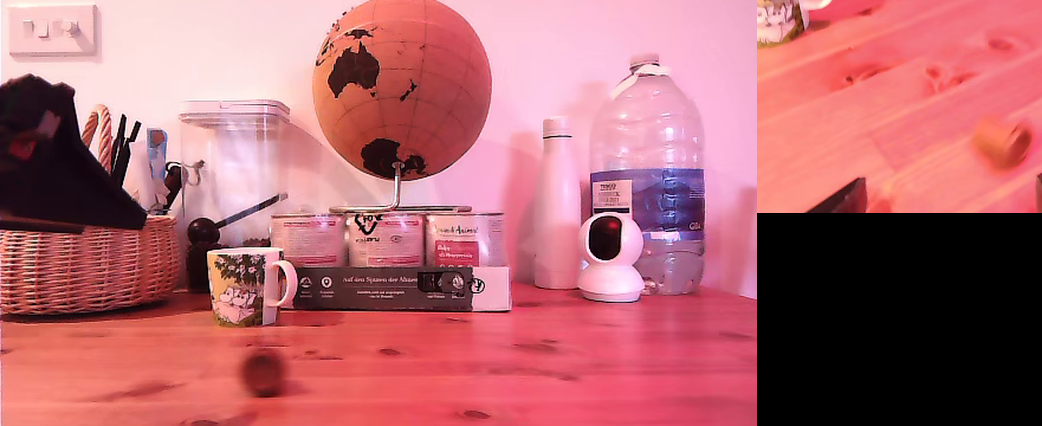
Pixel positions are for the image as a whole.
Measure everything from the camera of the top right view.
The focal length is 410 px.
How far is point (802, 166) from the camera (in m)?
0.28
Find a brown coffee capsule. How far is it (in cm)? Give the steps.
Location: (1003, 141)
Edges: (973, 140), (1028, 149)
Apparent size = √((1028 - 973)² + (149 - 140)²) = 56 px
Physical size ≈ 3.8 cm
Distance from the camera = focal length × physical size / apparent size = 410 × 3.8 / 56 = 27.8 cm
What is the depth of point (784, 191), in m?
0.26
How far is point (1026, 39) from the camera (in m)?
0.36
